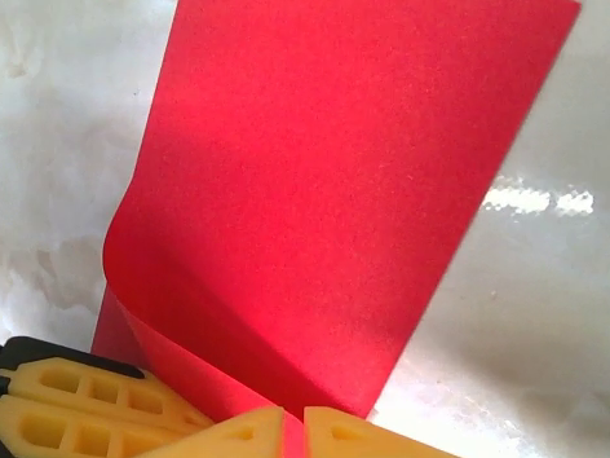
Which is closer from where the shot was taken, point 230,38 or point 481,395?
point 481,395

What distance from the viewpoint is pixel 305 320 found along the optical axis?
127mm

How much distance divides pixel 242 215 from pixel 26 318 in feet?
0.391

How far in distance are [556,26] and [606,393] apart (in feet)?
0.221

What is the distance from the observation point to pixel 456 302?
4.19 inches

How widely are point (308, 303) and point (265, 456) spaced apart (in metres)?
0.057

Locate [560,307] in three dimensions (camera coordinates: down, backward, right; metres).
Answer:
(0.015, -0.096, 0.048)

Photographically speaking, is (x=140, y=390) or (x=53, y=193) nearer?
(x=140, y=390)

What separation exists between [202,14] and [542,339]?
11.2 centimetres

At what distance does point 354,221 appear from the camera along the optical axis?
0.117m

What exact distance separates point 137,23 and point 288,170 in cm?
6.7

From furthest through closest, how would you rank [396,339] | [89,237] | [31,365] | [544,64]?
1. [89,237]
2. [31,365]
3. [396,339]
4. [544,64]

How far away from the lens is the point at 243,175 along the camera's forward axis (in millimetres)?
132

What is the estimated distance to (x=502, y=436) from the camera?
0.341 feet

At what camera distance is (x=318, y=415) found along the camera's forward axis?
0.084m

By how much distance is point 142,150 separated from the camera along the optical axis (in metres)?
0.151

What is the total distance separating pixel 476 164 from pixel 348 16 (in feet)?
0.142

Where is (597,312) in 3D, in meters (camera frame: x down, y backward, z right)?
(0.015, -0.093, 0.053)

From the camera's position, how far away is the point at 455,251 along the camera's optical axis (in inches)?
4.16

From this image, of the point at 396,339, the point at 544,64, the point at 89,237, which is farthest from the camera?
the point at 89,237

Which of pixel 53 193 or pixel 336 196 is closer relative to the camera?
pixel 336 196

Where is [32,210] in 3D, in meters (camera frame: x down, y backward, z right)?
(-0.007, -0.186, -0.101)

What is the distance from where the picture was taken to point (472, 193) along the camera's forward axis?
10.3cm
